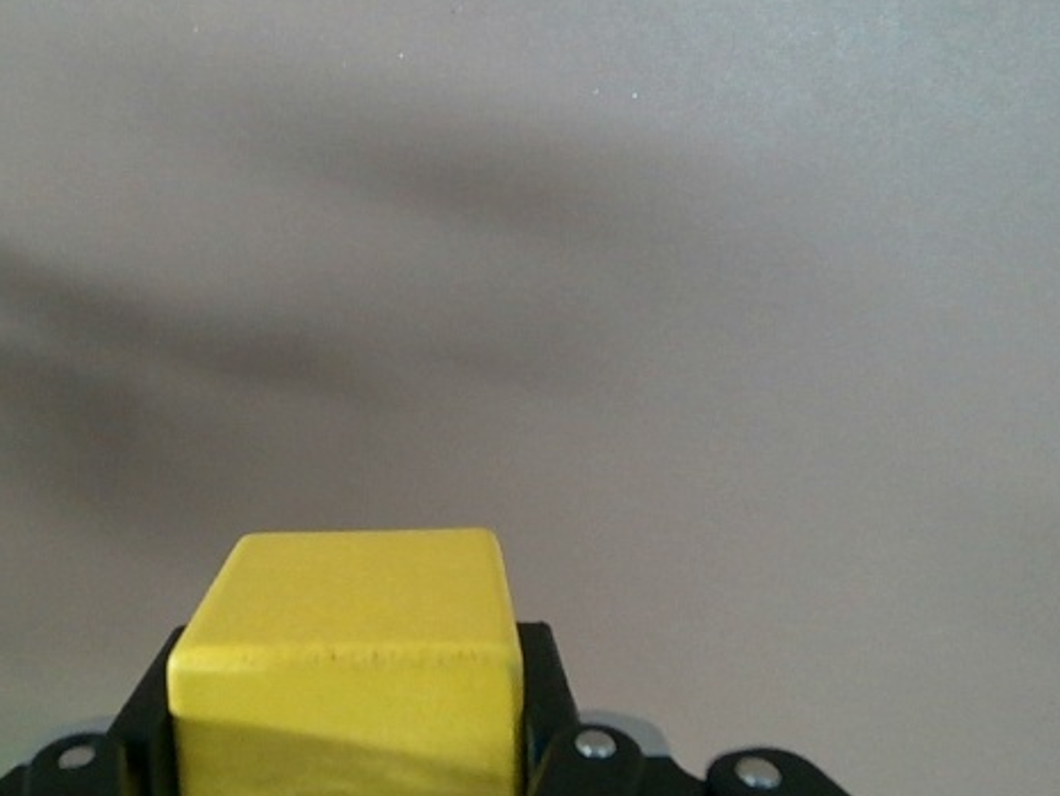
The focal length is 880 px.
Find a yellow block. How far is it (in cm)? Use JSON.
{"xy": [346, 665], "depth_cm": 12.6}
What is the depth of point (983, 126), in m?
0.34
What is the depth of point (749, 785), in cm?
10.3
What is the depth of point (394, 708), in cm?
12.6
